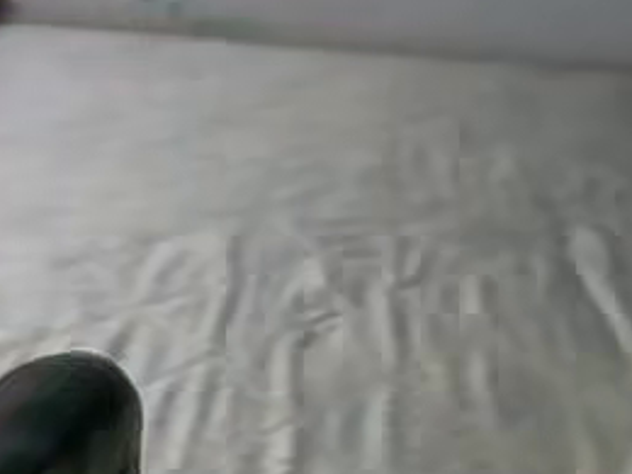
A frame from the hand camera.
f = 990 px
**Question:** Is point (x=365, y=232) or point (x=484, y=336) the nearer one?
**Answer:** point (x=484, y=336)

**Question:** At what distance from the camera does point (x=480, y=193) appear?
**Answer:** 1073 mm

**Question:** Next: point (x=300, y=329) or point (x=324, y=171), which is closer to the camera?
**Answer:** point (x=300, y=329)

**Question:** How far does point (x=331, y=331) lie from the point of view of this shot?
**Answer:** 819 mm

**Question:** In this picture, how far from the camera is point (x=407, y=305)?
**Answer:** 865 mm

